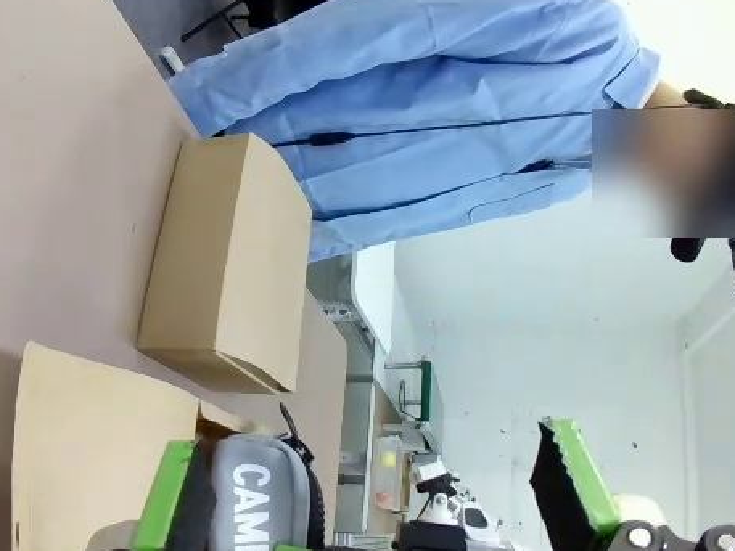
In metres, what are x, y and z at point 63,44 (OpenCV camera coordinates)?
(-0.253, -0.197, 0.417)

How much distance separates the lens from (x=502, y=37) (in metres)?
0.711

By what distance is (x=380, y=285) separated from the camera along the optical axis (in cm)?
184.5

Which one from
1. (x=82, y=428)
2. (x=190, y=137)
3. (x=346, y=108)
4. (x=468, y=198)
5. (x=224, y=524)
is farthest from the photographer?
(x=468, y=198)

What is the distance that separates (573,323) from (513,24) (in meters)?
3.306

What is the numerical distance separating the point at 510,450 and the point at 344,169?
296.6 cm

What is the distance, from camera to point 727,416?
2.767 m

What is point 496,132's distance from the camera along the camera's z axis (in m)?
0.799

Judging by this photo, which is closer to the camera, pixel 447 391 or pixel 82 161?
pixel 82 161

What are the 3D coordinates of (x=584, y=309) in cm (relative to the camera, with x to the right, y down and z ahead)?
(140.9, 21.1, 360.6)

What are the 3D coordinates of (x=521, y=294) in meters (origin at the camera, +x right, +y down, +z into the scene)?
(0.980, 0.118, 3.612)

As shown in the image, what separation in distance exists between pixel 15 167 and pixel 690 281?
12.003 ft

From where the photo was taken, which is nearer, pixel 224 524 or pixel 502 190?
pixel 224 524

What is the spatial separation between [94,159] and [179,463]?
0.430 metres

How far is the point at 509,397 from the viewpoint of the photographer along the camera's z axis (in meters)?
3.563

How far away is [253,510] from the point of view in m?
0.525

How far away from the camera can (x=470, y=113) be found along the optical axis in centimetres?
77.5

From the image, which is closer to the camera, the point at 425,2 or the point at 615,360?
the point at 425,2

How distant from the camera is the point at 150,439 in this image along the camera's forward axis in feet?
1.329

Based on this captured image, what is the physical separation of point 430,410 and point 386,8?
5.911 ft

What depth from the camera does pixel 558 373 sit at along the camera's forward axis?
3574mm

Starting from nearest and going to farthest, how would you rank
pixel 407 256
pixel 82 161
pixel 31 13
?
pixel 31 13, pixel 82 161, pixel 407 256

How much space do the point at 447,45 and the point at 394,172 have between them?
0.206m
